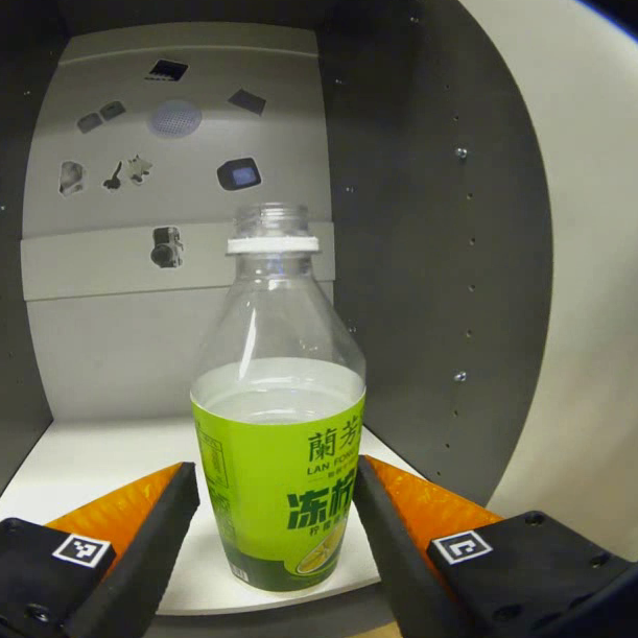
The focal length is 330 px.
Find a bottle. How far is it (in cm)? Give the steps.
Position in the image: (281, 371)
Opposite edges: (191, 388), (362, 406)
Apparent size = sqrt((362 - 191)^2 + (406 - 388)^2) = 172 px
True size ≈ 5.5 cm
Distance = focal length * true size / apparent size = 330 * 5.5 / 172 = 10.6 cm
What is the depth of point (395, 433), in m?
0.265
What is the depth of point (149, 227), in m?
0.311
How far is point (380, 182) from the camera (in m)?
0.262
